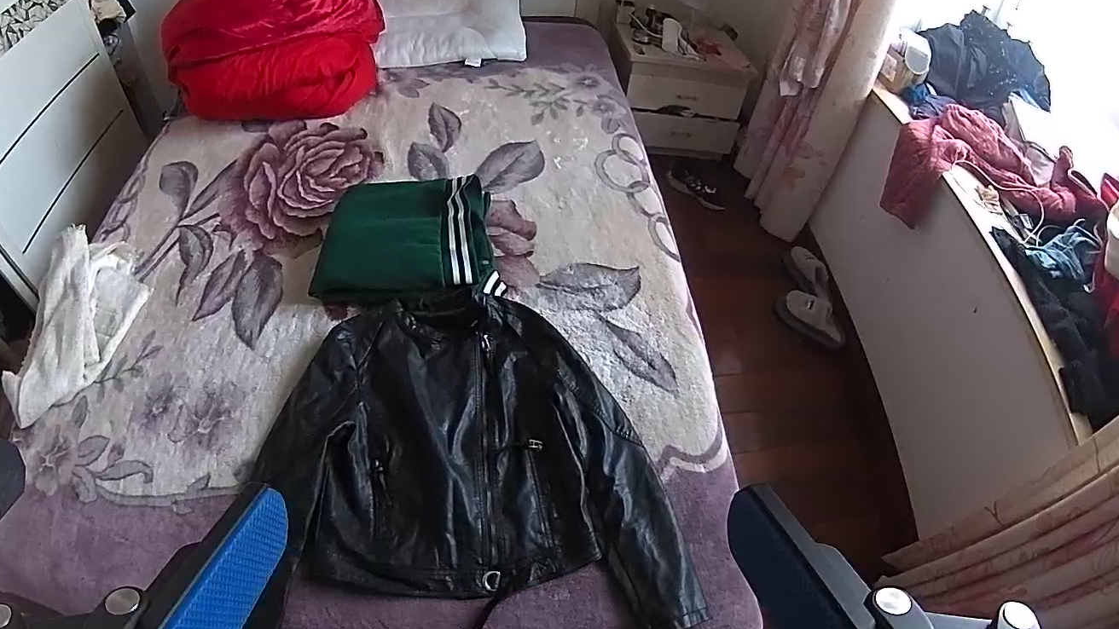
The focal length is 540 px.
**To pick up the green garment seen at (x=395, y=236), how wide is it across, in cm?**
30 centimeters

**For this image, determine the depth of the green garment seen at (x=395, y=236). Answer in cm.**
91 centimeters

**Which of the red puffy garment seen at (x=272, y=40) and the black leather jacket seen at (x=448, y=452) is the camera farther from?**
the red puffy garment

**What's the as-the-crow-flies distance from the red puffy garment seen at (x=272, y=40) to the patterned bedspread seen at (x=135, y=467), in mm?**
1024 millimeters

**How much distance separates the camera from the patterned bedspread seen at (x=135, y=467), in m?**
0.73 meters

